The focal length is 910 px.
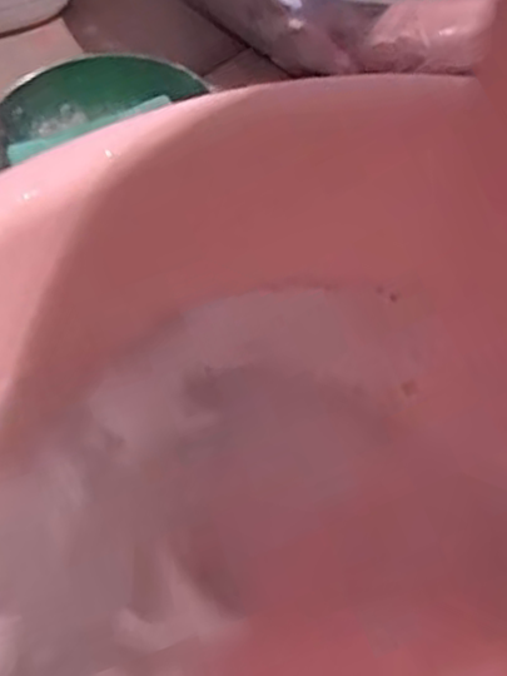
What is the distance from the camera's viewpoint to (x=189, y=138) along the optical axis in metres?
0.395

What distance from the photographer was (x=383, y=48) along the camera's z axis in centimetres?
60.8

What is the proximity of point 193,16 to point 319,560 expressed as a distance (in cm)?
44.8

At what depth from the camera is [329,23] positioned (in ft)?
2.033

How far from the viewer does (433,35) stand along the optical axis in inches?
22.82

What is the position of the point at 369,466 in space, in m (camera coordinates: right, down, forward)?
(0.053, 0.058, 0.433)

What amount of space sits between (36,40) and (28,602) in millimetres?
454

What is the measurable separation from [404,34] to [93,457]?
1.147 ft

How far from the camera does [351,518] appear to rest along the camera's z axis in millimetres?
424

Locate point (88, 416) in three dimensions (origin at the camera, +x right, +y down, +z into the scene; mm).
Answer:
(-76, 35, 428)

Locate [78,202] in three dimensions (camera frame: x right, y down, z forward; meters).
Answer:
(-0.075, -0.058, 0.383)

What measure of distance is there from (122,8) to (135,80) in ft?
0.544

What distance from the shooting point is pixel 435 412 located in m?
0.444

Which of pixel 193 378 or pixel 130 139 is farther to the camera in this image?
pixel 193 378

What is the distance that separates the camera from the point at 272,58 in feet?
2.157

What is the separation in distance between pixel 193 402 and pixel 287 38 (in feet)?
1.066

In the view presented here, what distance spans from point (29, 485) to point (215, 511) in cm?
8.4

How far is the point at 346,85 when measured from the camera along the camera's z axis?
1.335 ft

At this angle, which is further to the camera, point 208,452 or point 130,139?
point 208,452

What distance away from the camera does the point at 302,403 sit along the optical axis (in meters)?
0.437
